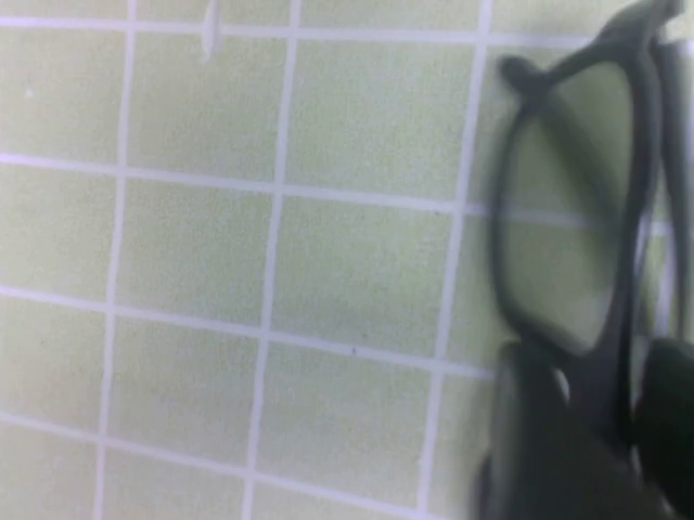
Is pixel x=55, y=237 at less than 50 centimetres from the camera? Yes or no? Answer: yes
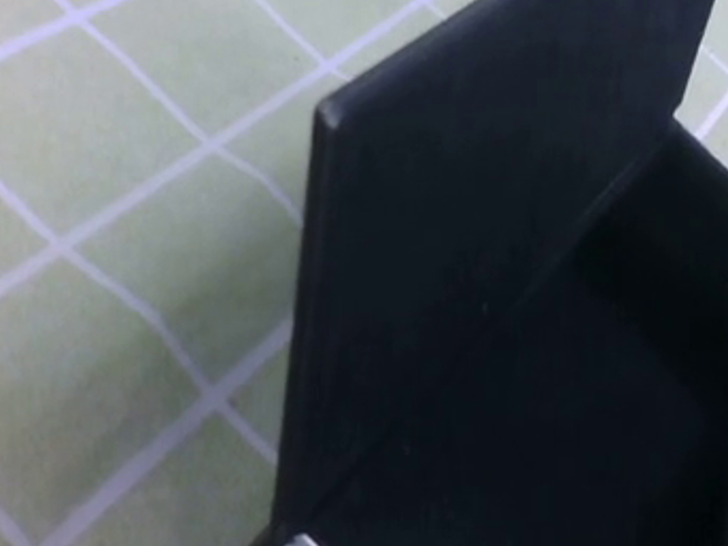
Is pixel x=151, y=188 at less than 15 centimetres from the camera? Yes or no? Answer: no
